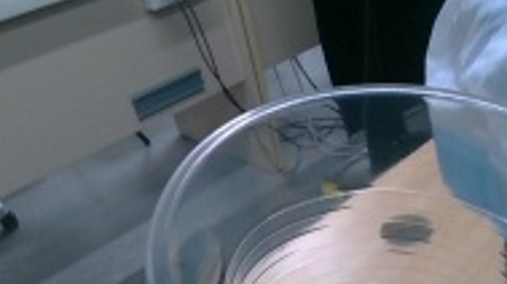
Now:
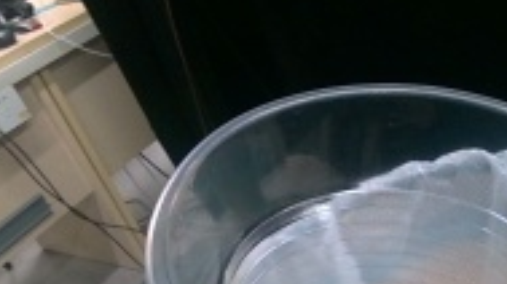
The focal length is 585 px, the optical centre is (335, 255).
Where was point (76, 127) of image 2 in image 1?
[246, 11]
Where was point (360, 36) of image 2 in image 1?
out of view
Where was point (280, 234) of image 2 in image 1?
moved
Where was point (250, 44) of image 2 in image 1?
out of view
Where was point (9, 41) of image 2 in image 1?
out of view
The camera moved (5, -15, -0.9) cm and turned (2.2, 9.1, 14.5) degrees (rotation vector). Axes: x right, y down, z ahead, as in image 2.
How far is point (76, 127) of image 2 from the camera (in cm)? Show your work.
Match in image 1: (246, 11)
Lens distortion: small
Without the rotation = (246, 11) rotated by (-2.2, -9.1, -14.5) degrees = (92, 69)
Parallax in y = 69 − 127 = -58 px
Pixels from centre = 69 − 255 = -186 px
Depth = (focal length × move down − pixels from centre × move ahead) / parallax = (585 × (-15) − (-186) × (-0.9)) / (-58) = (-8775 − 167.4) / (-58) = -8942.4 / (-58) = 154.2 cm
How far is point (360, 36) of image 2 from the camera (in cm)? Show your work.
Match in image 1: out of view, so can't triangulate
Depth by eye ≈ 126.3 cm
